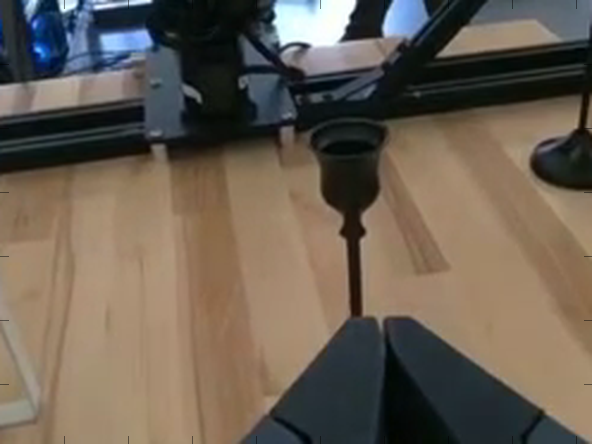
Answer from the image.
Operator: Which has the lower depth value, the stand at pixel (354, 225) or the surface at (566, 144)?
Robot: stand at pixel (354, 225)
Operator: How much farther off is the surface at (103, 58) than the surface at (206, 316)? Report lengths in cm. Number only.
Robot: 227.4
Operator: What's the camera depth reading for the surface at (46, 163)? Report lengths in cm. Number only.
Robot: 68.2
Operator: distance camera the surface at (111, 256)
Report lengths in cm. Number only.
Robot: 56.2
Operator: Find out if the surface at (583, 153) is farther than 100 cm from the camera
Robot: Nope
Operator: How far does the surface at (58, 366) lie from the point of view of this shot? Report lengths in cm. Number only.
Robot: 47.2
